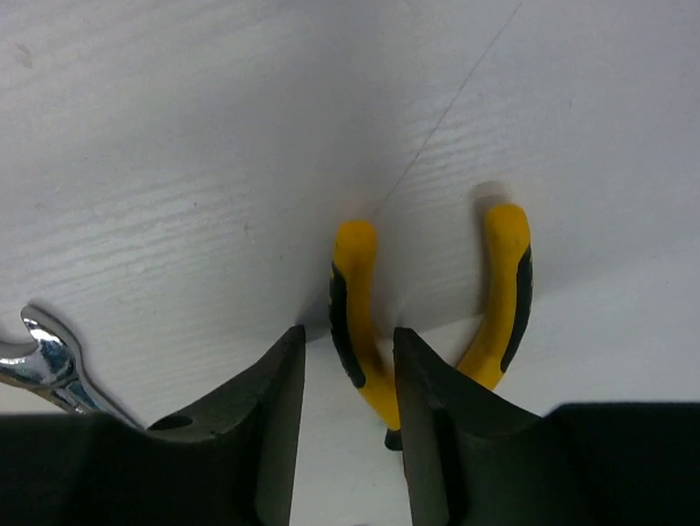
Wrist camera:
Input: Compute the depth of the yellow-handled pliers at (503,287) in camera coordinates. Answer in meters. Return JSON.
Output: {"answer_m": 0.133}
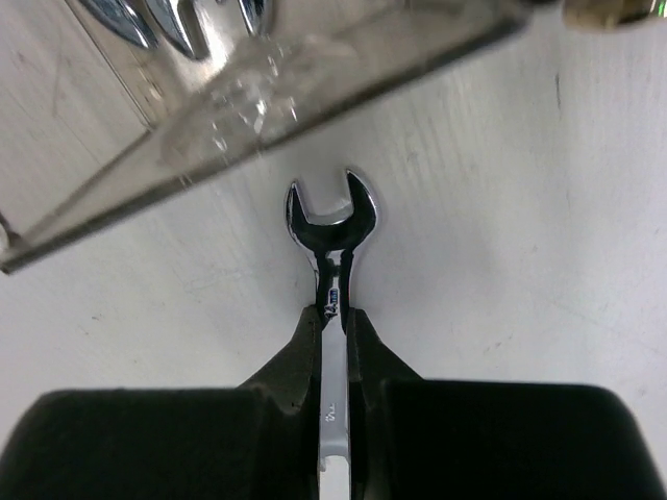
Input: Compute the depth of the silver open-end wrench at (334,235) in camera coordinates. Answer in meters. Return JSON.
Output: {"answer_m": 0.126}
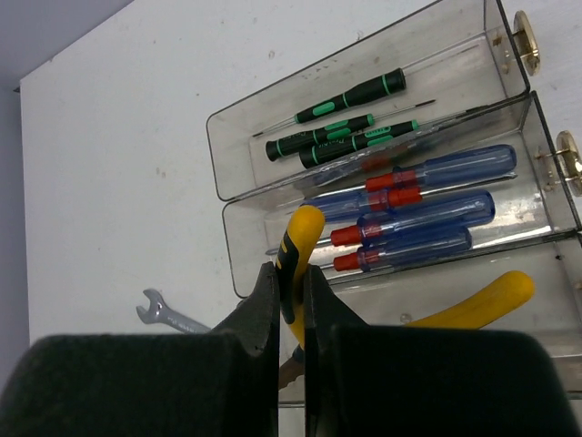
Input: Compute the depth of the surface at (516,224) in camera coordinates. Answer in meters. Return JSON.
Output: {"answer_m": 0.243}
